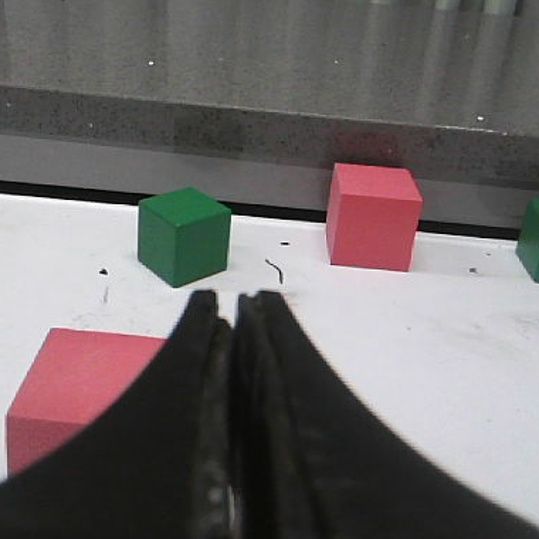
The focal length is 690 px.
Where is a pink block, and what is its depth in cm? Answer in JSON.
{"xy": [376, 200], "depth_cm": 50.5}
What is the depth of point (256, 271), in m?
0.510
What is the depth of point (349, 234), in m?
0.517
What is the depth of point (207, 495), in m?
0.062
